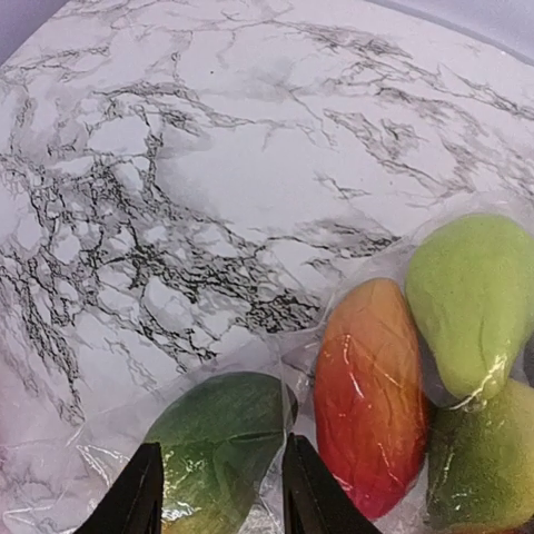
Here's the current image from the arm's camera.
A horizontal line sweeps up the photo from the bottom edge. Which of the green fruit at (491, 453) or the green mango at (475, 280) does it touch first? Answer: the green fruit
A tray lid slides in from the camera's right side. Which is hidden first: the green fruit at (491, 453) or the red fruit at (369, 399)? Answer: the green fruit
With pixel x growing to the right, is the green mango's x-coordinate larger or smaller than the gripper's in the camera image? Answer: larger
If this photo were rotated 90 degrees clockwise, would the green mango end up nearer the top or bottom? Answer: bottom
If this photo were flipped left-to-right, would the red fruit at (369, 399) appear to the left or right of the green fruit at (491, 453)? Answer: right
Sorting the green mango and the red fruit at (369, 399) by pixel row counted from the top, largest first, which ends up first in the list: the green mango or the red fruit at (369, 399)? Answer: the red fruit
